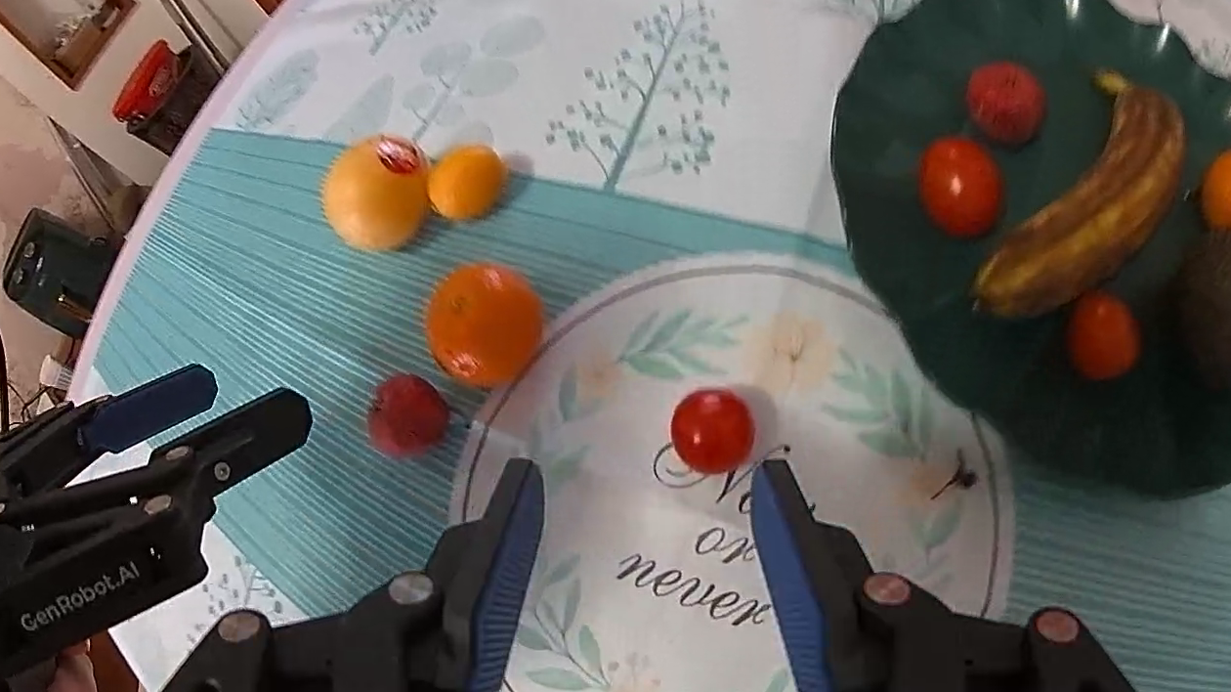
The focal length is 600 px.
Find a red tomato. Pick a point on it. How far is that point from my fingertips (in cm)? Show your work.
Where the fingertips would meet: pixel (651, 483), depth ≈ 12.9 cm
Red tomato: pixel (712, 427), depth ≈ 18.3 cm
Ahead = object depth - fingertip depth = 18.3 - 12.9 = 5.4 cm
Right of the fingertips ≈ 2.0 cm
Down from the fingertips ≈ -0.3 cm
Straight-line distance = √(ahead² + right² + down²) = √(5.4² + 2.0² + (-0.3)²) = 5.8 cm
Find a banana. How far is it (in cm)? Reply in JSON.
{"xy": [1091, 211], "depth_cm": 15.7}
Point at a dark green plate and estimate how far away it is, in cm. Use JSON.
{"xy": [896, 77], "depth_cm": 21.9}
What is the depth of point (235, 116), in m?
0.39
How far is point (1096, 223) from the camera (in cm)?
15.5
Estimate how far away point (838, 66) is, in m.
0.25
